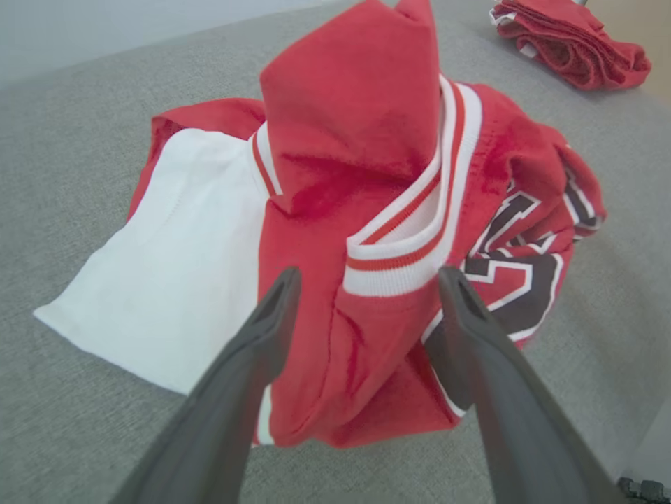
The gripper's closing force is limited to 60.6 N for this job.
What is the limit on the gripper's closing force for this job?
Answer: The gripper's closing force is limited to 60.6 N.
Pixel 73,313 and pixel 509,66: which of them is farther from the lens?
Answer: pixel 509,66
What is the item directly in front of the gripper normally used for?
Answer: It is normally worn on the body as clothing.
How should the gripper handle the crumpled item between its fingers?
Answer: It should pinch the fabric gently and lift it slowly so that it doesn't snag or stretch.
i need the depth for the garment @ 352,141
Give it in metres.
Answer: 0.128
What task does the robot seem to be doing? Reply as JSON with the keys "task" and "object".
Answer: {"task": "picking up or folding", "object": "red and white garment"}
